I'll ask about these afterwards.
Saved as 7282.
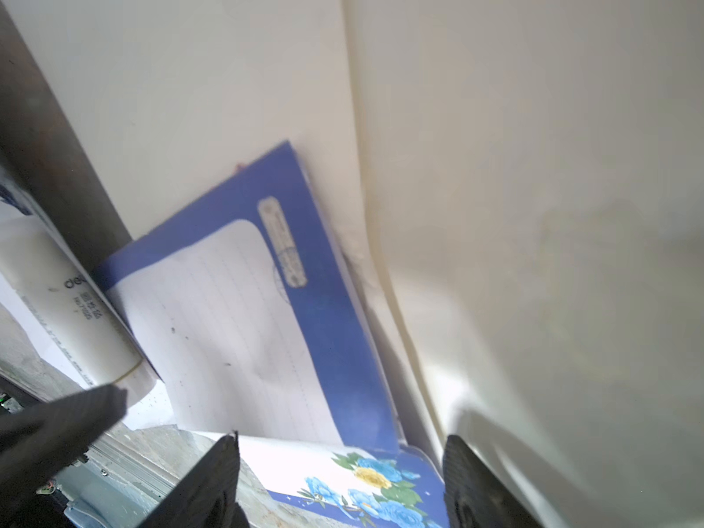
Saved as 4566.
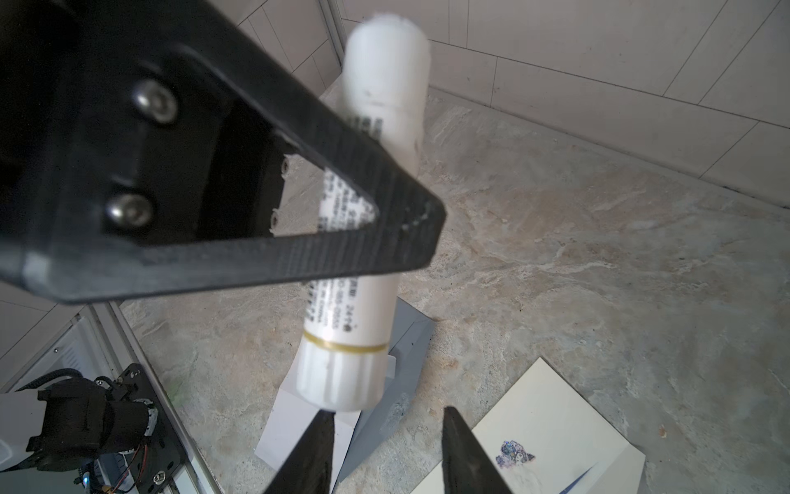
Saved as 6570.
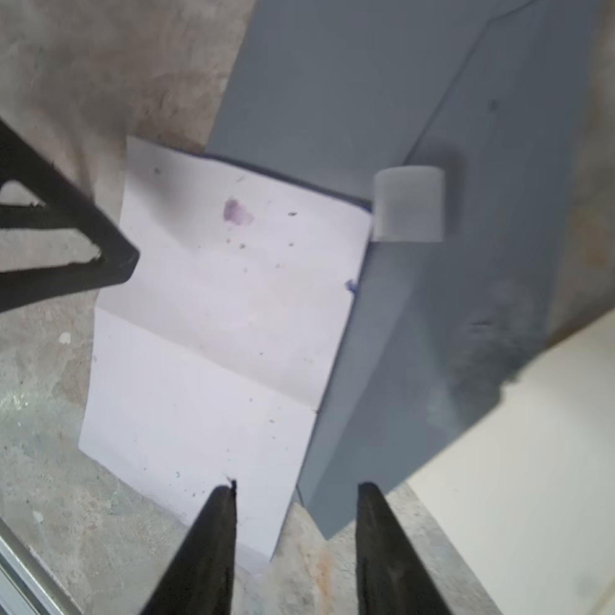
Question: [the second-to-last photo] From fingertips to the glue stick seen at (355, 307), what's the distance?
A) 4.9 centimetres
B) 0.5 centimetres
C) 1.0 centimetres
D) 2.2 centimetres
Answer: A) 4.9 centimetres

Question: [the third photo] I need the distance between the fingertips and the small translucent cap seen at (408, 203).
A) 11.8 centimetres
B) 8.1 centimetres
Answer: A) 11.8 centimetres

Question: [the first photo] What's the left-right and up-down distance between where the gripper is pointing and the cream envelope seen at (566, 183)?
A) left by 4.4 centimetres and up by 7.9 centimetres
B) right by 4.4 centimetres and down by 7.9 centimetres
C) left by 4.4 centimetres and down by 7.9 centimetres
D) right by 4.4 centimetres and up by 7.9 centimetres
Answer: D) right by 4.4 centimetres and up by 7.9 centimetres

